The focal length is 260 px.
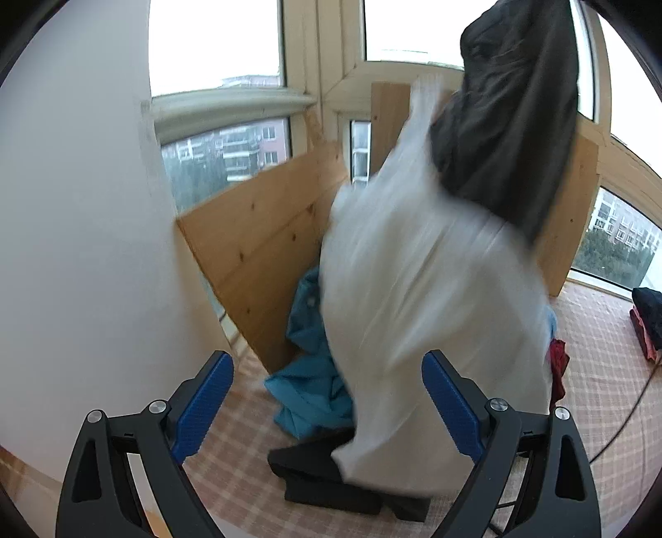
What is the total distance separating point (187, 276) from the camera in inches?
9.52

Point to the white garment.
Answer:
(422,289)

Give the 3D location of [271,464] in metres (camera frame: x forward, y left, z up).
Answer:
(0.232, 0.066, -0.210)

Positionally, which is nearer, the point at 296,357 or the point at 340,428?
the point at 340,428

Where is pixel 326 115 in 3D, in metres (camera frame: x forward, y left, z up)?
(0.480, 0.007, 0.367)

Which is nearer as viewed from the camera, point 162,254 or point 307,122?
point 162,254

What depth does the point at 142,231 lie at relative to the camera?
17.5 cm

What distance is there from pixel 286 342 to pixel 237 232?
0.584ft

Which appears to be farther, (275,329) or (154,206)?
(275,329)

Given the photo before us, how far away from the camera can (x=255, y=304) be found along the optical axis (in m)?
0.317

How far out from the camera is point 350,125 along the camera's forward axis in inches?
20.22

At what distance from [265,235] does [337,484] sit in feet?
1.063

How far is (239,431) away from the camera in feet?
0.951

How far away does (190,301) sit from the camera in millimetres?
252

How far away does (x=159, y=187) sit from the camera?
182 mm

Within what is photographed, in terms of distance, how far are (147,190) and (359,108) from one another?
459mm

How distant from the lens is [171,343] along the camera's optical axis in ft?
0.764

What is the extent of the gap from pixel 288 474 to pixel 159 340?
0.207m
